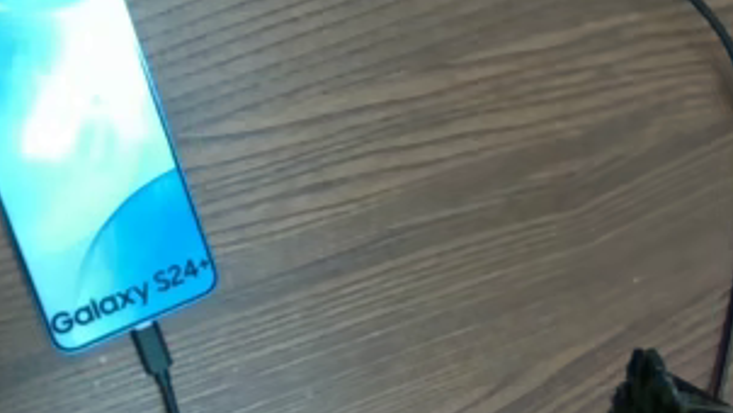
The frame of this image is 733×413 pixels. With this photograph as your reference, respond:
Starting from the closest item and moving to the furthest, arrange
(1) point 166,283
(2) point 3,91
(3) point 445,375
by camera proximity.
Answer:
1. (2) point 3,91
2. (1) point 166,283
3. (3) point 445,375

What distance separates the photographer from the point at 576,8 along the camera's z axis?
0.421 m

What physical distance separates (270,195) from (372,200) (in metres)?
0.051

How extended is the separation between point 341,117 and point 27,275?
6.11 inches

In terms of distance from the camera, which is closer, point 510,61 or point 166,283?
point 166,283

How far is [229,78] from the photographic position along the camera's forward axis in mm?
342

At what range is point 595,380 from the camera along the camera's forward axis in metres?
0.453

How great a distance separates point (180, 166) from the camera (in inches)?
13.22

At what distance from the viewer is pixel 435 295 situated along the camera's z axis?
0.402 m

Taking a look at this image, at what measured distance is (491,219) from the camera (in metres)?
0.412

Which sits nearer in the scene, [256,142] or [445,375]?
[256,142]

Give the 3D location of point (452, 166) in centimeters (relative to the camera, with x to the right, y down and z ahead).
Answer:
(4.1, -2.0, 39.8)

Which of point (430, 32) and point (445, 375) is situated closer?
point (430, 32)

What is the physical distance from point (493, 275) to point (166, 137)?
0.184 m

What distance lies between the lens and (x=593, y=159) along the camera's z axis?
0.436 m

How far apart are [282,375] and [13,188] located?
14.9 cm

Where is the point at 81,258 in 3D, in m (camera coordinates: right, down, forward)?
(-0.117, 0.022, 0.314)

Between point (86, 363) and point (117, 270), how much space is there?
43 millimetres

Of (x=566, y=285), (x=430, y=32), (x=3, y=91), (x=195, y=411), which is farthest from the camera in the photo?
(x=566, y=285)

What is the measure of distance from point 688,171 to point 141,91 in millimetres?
309

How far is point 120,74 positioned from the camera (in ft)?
1.022

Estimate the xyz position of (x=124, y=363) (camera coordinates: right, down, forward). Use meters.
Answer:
(-0.104, 0.067, 0.336)

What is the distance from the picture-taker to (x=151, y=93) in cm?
31.9
